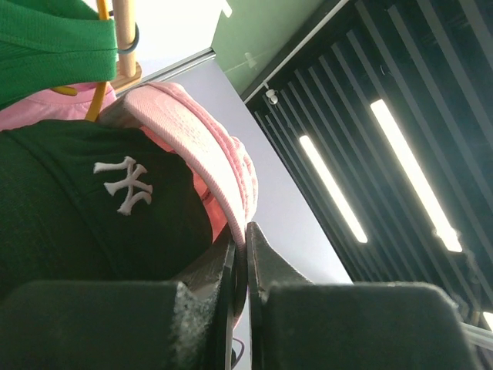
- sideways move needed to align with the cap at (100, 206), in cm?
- Estimate: 6.9 cm left.
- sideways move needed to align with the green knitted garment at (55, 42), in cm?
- Estimate: 13.4 cm left.
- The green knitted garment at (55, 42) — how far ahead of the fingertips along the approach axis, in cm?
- 13.6 cm in the pointing direction.
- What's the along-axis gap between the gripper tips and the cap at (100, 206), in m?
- Close to 0.006 m.
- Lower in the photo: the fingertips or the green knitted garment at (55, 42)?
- In the photo, the fingertips appear lower than the green knitted garment at (55, 42).
